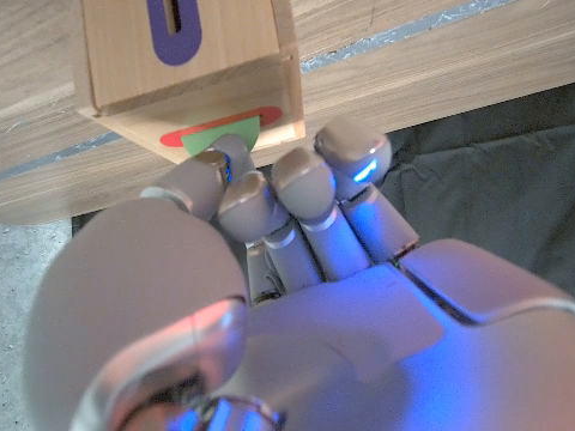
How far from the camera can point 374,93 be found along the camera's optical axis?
34.6 cm

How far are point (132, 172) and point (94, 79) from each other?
0.357 metres

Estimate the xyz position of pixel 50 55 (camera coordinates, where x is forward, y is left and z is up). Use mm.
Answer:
(184, 170, 105)

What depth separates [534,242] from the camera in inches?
19.30

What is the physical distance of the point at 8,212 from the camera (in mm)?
483

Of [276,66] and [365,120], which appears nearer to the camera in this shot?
[276,66]

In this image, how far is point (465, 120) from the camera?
49.9 centimetres

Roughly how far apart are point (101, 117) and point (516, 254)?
0.624m

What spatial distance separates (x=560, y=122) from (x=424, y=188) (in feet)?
0.754

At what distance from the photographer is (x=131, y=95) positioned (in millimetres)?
105

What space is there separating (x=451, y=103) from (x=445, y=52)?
0.555 feet

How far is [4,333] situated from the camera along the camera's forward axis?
20.93 inches

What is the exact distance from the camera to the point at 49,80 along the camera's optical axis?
206 mm

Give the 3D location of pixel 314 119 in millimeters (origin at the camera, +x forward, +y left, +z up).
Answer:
(380, -37, 124)

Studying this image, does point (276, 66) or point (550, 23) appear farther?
point (550, 23)

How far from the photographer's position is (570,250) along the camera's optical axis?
48.4 cm

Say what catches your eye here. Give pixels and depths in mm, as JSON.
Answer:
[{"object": "wooden box", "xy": [185, 54], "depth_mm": 103}]

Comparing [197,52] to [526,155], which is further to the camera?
[526,155]
